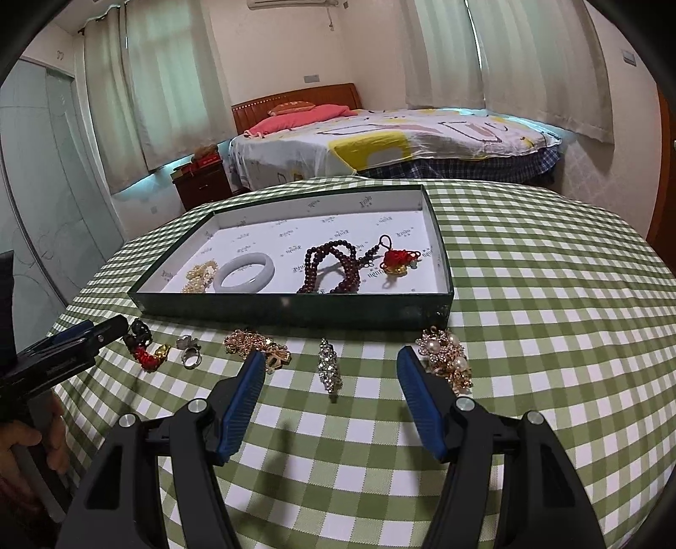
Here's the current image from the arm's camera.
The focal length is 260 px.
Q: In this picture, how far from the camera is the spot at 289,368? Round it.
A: 17 cm
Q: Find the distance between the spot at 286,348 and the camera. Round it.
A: 18 cm
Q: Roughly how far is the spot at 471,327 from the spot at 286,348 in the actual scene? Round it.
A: 14 cm
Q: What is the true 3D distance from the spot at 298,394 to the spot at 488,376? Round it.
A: 12 cm
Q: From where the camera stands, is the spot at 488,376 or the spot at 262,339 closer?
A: the spot at 488,376
